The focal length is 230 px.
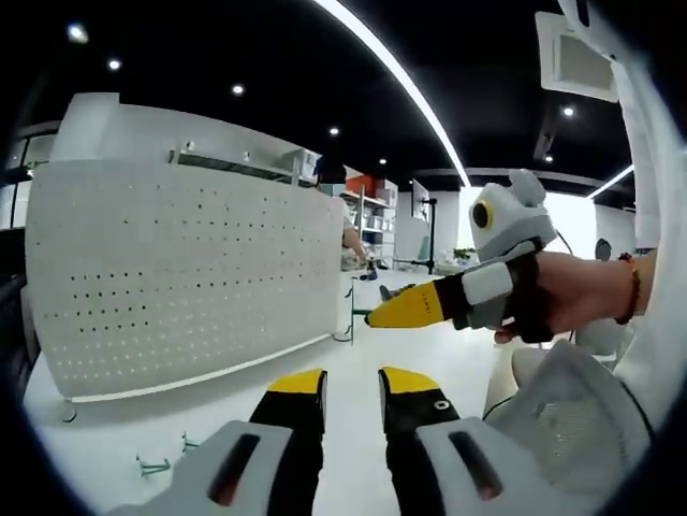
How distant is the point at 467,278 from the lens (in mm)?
125

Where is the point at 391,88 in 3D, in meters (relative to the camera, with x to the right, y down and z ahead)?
(0.546, -2.250, 2.263)

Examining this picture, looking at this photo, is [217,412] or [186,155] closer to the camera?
[217,412]

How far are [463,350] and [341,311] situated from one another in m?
0.46

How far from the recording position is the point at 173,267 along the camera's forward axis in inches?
10.87

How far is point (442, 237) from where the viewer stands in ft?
16.80

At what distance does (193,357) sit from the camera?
306 millimetres

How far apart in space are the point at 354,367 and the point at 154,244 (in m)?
0.44

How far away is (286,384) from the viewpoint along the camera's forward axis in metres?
0.09

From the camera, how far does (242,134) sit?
253.7 centimetres

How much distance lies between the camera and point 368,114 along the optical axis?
2953 millimetres

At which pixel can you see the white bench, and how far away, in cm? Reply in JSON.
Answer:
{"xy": [354, 457], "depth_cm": 20.6}

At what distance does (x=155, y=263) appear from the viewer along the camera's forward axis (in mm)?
250

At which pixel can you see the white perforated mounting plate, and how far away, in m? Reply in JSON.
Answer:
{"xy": [181, 275], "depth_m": 0.289}

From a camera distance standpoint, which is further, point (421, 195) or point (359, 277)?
point (421, 195)

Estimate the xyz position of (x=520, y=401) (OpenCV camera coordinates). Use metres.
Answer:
(0.228, 0.184, 0.194)

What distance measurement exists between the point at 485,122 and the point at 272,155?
3353 mm

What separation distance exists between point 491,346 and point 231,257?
669 millimetres

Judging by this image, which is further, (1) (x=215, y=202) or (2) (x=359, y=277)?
(2) (x=359, y=277)
